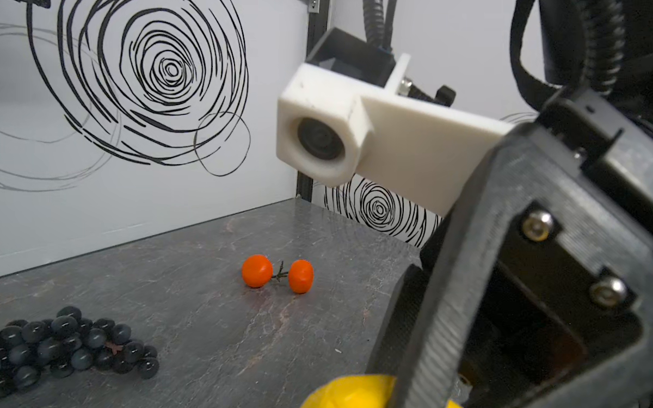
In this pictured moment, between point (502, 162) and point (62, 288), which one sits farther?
point (62, 288)

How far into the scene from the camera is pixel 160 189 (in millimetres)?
681

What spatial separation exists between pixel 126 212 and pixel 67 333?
0.315 metres

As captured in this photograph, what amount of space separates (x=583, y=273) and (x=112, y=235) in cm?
68.5

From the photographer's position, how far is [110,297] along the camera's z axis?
485mm

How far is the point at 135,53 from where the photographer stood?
611 millimetres

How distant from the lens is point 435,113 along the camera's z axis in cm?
12.1

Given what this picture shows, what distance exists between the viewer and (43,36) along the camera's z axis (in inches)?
20.96

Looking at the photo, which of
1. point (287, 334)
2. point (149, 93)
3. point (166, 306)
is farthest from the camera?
point (149, 93)

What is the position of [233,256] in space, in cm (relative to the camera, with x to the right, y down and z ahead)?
(-14.5, 8.2, 60.8)

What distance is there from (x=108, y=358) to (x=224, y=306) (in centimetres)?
13.9

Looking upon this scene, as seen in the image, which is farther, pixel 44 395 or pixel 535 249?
pixel 44 395

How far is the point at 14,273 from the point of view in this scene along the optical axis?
543 millimetres

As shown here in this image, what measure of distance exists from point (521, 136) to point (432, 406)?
6.6 cm

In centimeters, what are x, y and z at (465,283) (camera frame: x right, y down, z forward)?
(3.2, 1.7, 7.8)

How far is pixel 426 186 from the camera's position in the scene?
13.6cm

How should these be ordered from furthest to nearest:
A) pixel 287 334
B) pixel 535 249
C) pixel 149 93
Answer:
1. pixel 149 93
2. pixel 287 334
3. pixel 535 249

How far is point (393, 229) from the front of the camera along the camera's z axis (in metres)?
0.811

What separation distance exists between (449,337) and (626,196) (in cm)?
5.8

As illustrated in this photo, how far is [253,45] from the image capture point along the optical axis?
2.467ft

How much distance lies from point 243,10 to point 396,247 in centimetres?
49.3

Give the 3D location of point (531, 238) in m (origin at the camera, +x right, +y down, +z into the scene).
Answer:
(0.051, 0.008, 0.084)

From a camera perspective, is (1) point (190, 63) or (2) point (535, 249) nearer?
(2) point (535, 249)
